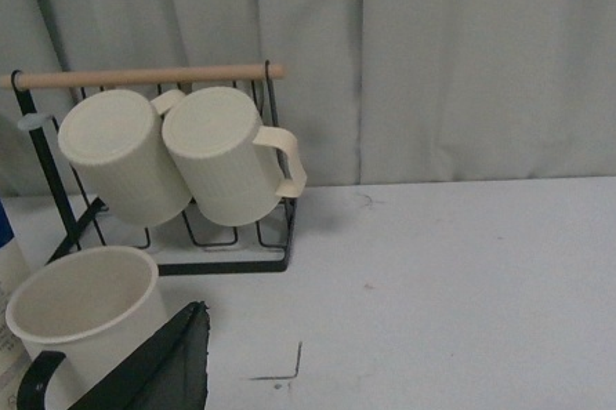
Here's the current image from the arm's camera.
Check whether the cup at 82,315 lies right of the TCP. Answer yes or no.
no
In the wrist image, what vertical offset does the cup at 82,315 have from the end effector's pointing axis (centimetres)? Leave out the unit. Use signs: + is down.
22.3
